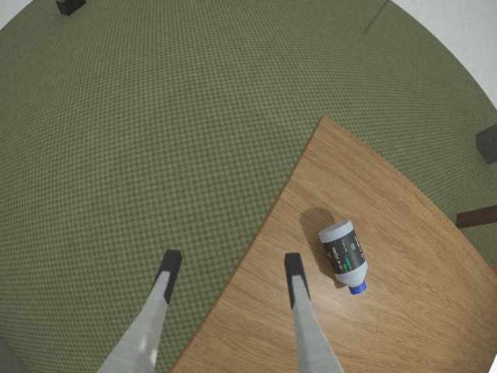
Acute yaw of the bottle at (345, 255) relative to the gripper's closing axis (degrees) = 66 degrees
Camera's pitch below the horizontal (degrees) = 74 degrees
